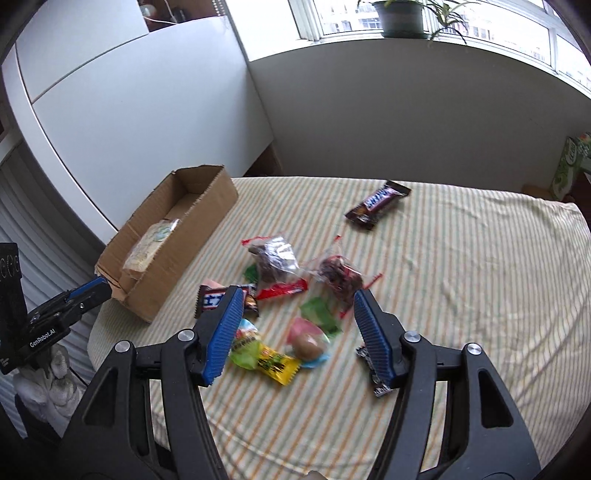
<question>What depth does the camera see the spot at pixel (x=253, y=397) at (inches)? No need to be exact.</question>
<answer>7 in</answer>
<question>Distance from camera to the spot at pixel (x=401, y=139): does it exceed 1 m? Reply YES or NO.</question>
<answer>NO</answer>
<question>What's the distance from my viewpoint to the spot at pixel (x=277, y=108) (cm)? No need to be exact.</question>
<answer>70 cm</answer>
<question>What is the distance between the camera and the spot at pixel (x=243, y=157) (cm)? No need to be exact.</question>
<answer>69 cm</answer>
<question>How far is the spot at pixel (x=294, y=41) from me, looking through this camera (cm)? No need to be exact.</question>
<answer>84 cm</answer>
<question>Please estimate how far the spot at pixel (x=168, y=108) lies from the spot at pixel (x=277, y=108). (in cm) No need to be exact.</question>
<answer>40 cm</answer>
